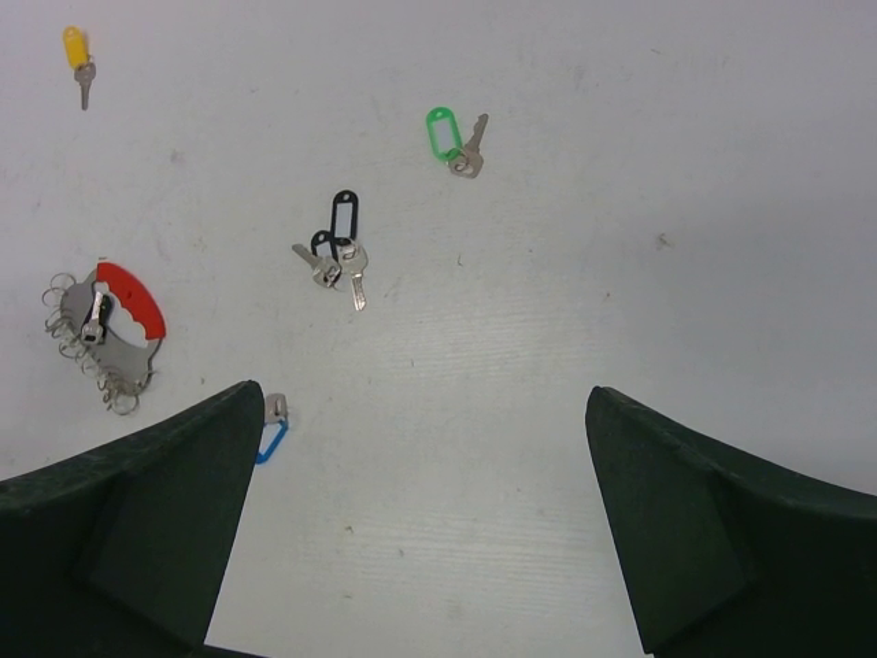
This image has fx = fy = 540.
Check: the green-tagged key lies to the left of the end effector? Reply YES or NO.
NO.
